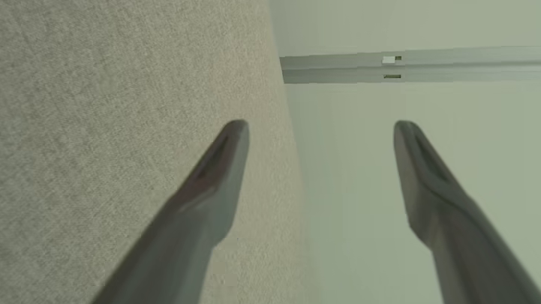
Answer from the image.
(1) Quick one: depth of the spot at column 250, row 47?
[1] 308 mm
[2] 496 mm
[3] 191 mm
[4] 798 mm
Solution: [1] 308 mm
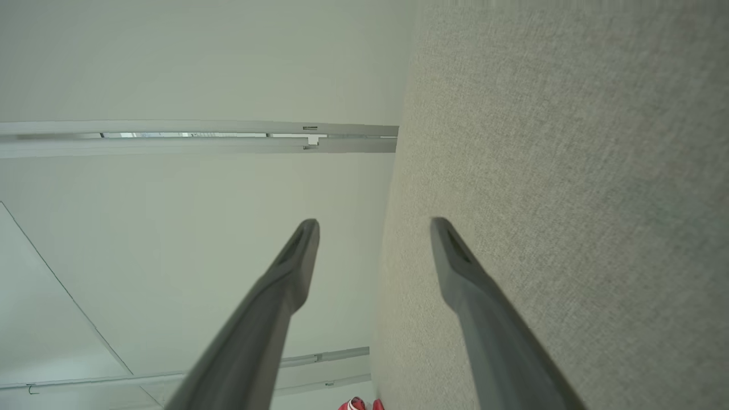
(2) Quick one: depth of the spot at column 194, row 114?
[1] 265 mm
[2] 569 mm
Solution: [2] 569 mm
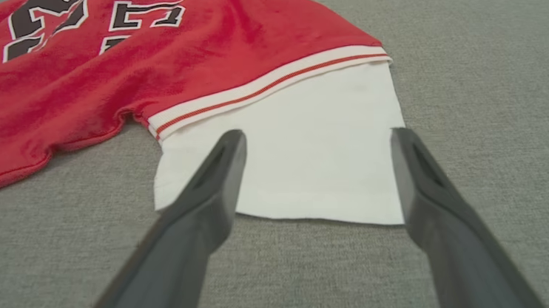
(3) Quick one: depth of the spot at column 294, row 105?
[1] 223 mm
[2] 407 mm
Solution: [1] 223 mm
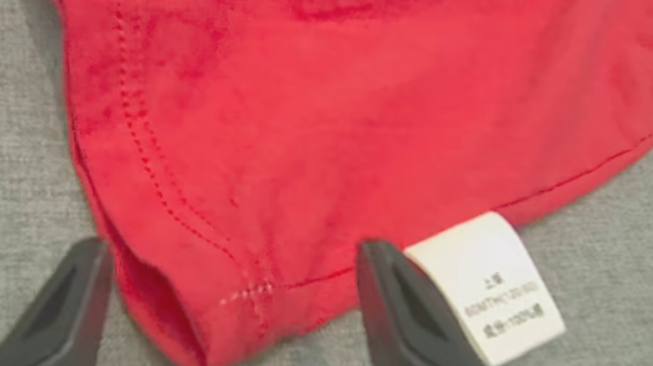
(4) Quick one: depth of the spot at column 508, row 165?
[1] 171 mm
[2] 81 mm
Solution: [1] 171 mm
